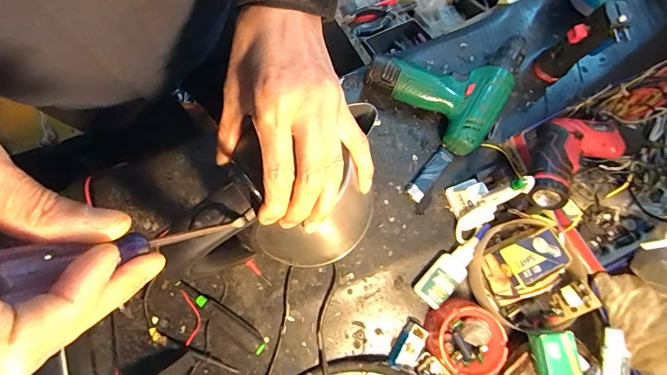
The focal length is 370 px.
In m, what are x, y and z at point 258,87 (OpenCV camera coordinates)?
(-0.047, -0.063, 0.233)

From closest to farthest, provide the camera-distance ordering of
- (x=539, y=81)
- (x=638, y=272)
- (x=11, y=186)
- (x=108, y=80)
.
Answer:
(x=11, y=186)
(x=108, y=80)
(x=638, y=272)
(x=539, y=81)

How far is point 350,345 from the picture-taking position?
0.460m

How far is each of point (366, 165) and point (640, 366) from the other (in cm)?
39.7

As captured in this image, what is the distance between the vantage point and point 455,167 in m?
0.518

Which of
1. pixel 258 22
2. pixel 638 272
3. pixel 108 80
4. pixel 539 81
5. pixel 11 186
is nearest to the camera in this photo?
pixel 11 186

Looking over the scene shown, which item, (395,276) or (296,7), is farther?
(395,276)

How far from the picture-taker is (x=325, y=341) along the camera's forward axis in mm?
459

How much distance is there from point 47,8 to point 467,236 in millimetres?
482

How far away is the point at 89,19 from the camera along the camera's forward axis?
0.286 meters

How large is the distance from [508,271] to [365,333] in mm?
189

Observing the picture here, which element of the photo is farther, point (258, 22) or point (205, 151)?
point (205, 151)

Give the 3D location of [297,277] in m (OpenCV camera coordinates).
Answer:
(-0.046, 0.116, 0.476)

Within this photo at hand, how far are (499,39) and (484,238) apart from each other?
0.302 m

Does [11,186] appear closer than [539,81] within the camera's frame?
Yes

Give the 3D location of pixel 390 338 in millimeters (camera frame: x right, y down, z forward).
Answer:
(72, 190, 465)

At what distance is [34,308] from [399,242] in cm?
41.1

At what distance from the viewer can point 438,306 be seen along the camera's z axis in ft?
1.480

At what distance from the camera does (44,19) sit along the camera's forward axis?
0.259 m

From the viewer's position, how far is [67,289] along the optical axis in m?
0.126

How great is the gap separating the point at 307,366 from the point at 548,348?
0.887 feet

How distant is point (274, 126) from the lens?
23.4 cm

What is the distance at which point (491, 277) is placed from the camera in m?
0.453
